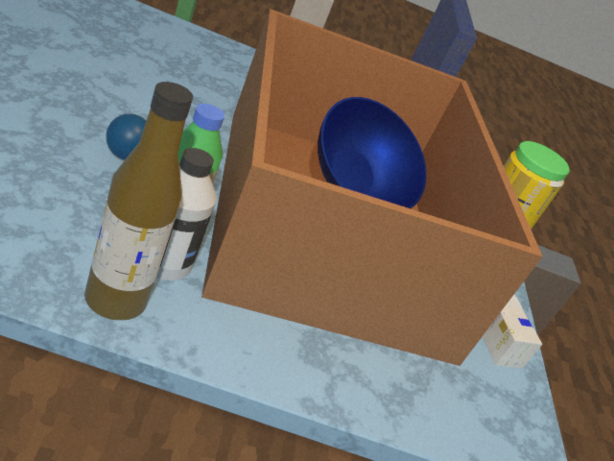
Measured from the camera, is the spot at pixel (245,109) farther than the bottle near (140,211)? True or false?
true
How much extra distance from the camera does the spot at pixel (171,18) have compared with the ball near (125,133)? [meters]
around 0.406 m
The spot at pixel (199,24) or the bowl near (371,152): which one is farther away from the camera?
the spot at pixel (199,24)
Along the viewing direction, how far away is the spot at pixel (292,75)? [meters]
around 0.974 m
